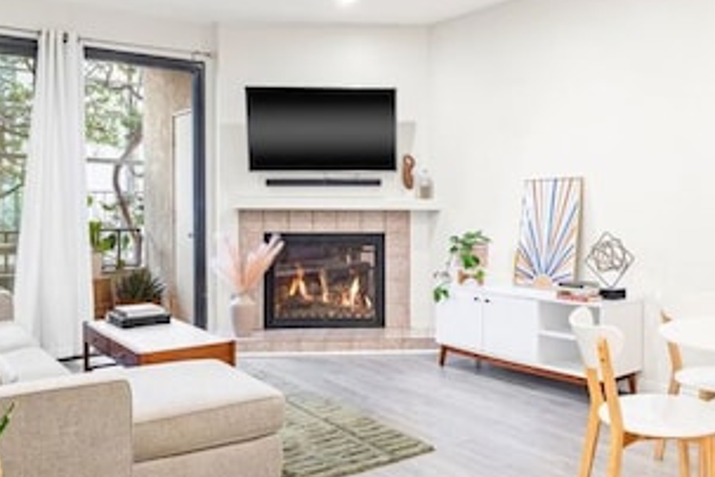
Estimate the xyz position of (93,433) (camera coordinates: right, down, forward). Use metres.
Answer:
(-0.80, 0.60, 2.41)

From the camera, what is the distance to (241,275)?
5.79 m

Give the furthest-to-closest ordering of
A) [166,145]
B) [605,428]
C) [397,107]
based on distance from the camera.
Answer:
[166,145] → [397,107] → [605,428]

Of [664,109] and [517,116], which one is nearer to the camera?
[664,109]

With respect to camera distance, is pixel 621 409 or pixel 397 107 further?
pixel 397 107

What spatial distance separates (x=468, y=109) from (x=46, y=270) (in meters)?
3.23

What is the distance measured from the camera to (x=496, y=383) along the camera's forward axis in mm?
4527

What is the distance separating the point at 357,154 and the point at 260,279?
4.18 feet

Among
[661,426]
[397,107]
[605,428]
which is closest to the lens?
[661,426]

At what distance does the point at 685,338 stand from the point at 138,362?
261 cm

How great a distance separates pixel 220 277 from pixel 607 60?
11.1 ft

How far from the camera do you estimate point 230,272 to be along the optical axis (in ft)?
19.0

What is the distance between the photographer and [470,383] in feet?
14.9

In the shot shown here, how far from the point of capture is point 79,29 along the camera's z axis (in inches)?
219

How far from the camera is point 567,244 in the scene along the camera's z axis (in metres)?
4.56

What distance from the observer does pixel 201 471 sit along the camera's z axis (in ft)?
9.02

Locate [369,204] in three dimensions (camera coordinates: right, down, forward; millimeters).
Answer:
(120, -279, 5799)

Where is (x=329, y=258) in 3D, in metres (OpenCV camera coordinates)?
(-0.21, 0.16, 6.13)

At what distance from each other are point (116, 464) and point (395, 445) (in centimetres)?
139

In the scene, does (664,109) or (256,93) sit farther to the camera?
(256,93)

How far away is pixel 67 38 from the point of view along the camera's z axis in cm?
547

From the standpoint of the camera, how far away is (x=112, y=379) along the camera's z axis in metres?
2.45

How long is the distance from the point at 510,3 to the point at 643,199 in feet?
5.98
